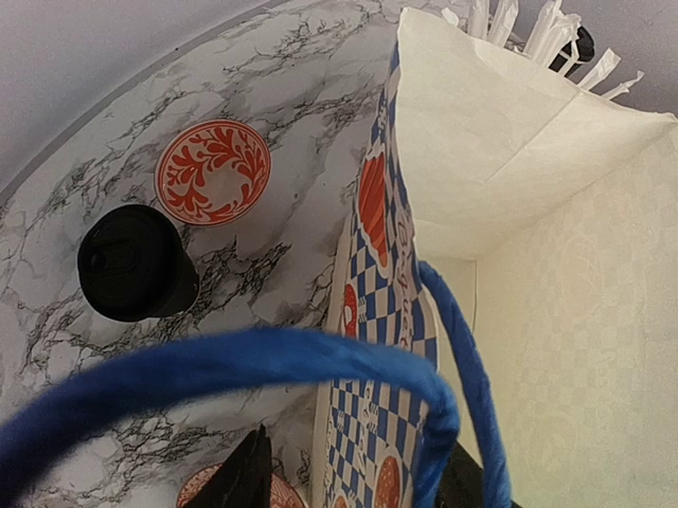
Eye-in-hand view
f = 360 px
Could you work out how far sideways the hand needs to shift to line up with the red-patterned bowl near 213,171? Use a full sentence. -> The lateral move that lines the hand up with the red-patterned bowl near 213,171 is 14.3 centimeters to the left.
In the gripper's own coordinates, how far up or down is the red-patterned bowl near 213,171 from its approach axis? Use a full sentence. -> The TCP, moving up or down in the tool frame to center on the red-patterned bowl near 213,171, needs to go 2.5 centimeters up.
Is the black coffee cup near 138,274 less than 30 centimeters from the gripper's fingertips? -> Yes.
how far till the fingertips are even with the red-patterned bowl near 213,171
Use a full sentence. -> In the gripper's forward direction, the gap from the tips to the red-patterned bowl near 213,171 measures 30.0 centimeters.
